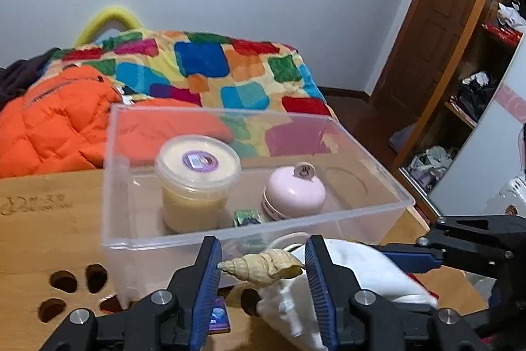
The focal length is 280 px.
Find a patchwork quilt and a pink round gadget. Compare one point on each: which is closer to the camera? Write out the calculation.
Patchwork quilt: at (209, 63), depth ≈ 77.1 cm
Pink round gadget: at (294, 192), depth ≈ 26.2 cm
Depths: 26.2 < 77.1
Closer to the camera: pink round gadget
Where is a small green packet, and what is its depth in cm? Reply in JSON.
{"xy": [247, 217], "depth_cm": 25.3}
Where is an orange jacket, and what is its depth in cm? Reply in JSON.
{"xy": [49, 123], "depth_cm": 29.2}
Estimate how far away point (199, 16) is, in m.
1.480
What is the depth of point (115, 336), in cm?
6.2
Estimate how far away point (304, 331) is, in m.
0.129
